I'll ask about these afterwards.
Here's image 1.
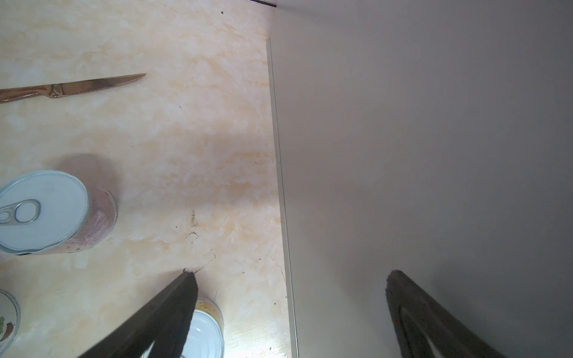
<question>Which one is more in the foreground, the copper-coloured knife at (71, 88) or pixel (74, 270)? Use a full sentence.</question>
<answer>The copper-coloured knife at (71, 88) and pixel (74, 270) differ in depth, and the closer of them is pixel (74, 270).</answer>
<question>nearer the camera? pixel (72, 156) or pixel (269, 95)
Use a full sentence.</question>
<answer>Between pixel (72, 156) and pixel (269, 95), the one that comes first in depth is pixel (72, 156).</answer>
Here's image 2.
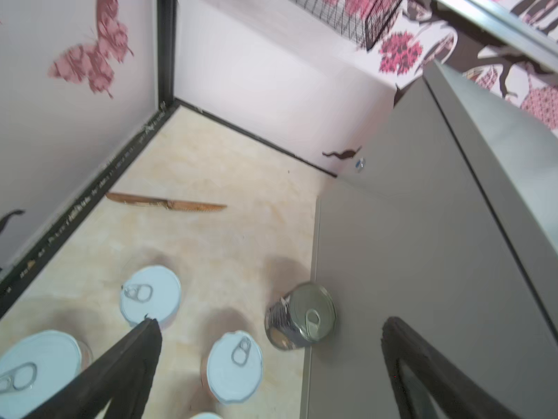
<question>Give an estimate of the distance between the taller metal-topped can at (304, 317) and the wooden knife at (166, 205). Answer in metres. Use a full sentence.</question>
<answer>The actual distance between the taller metal-topped can at (304, 317) and the wooden knife at (166, 205) is close to 0.312 metres.</answer>
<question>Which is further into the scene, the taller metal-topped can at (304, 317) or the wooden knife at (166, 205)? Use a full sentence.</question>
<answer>From the camera's viewpoint, the farther of the taller metal-topped can at (304, 317) and the wooden knife at (166, 205) is the wooden knife.</answer>
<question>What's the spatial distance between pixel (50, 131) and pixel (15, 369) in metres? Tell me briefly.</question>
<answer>Straight-line distance, pixel (50, 131) to pixel (15, 369): 0.295 metres.</answer>
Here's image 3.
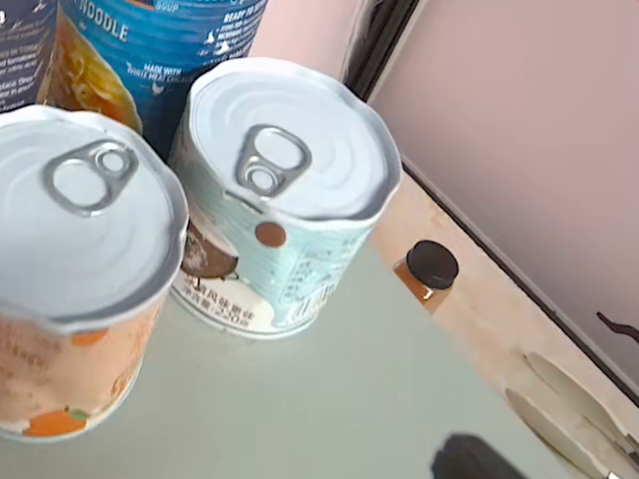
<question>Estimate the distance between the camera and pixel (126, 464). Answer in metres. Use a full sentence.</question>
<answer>Looking through the camera, pixel (126, 464) is about 0.209 metres away.</answer>
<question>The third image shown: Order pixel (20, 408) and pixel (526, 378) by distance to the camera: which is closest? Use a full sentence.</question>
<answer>Of pixel (20, 408) and pixel (526, 378), the lower depth value goes to pixel (20, 408).</answer>
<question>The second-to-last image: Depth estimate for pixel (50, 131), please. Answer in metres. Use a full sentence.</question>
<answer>From the look of it, pixel (50, 131) is 0.336 metres from the camera.</answer>
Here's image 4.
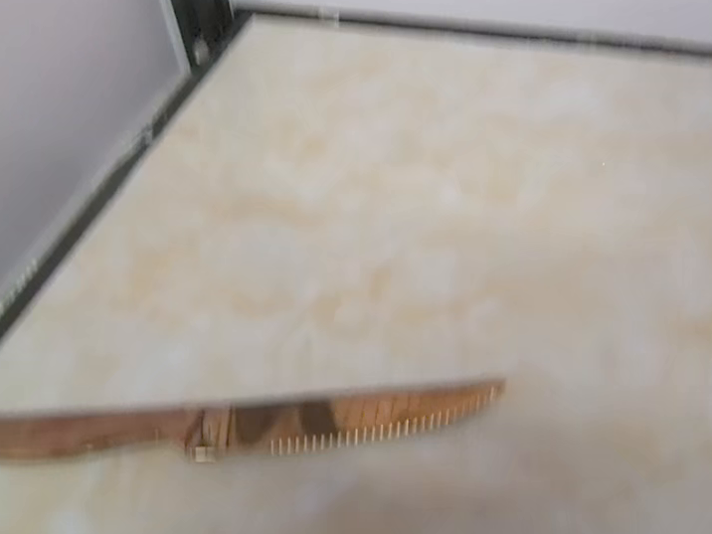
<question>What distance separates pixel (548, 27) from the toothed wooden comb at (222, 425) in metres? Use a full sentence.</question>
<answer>The direct distance between pixel (548, 27) and the toothed wooden comb at (222, 425) works out to 0.324 metres.</answer>
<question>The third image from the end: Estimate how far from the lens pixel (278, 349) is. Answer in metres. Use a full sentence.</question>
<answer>The camera is separated from pixel (278, 349) by 0.396 metres.</answer>
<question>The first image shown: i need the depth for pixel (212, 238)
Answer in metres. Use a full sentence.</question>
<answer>The camera sees pixel (212, 238) at a depth of 0.282 metres.</answer>
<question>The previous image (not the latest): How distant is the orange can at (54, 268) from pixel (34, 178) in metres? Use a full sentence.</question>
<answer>The estimated distance from the orange can at (54, 268) to pixel (34, 178) is 0.029 metres.</answer>
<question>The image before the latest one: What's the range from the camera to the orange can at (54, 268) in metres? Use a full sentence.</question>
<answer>The orange can at (54, 268) is at a depth of 0.166 metres.</answer>
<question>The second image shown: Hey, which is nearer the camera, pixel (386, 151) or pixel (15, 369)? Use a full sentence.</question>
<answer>Of pixel (15, 369) and pixel (386, 151), the one nearer the lens is pixel (15, 369).</answer>
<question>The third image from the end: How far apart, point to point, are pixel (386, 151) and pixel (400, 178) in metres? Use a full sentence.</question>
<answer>distance from pixel (386, 151) to pixel (400, 178) is roughly 0.075 metres</answer>
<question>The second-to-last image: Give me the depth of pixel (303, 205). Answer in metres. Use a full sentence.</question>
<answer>Measured from the camera, pixel (303, 205) is 0.217 metres away.</answer>
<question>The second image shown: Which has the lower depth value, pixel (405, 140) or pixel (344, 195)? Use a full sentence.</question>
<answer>For pixel (405, 140) versus pixel (344, 195), closer to the camera is pixel (405, 140).</answer>
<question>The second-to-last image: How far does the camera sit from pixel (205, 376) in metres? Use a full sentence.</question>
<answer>In camera coordinates, pixel (205, 376) has a depth of 0.237 metres.</answer>
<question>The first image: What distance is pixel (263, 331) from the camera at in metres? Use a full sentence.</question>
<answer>In camera coordinates, pixel (263, 331) has a depth of 0.266 metres.</answer>
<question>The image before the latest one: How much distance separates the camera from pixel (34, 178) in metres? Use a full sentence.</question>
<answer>The distance between the camera and pixel (34, 178) comes out to 0.179 metres.</answer>
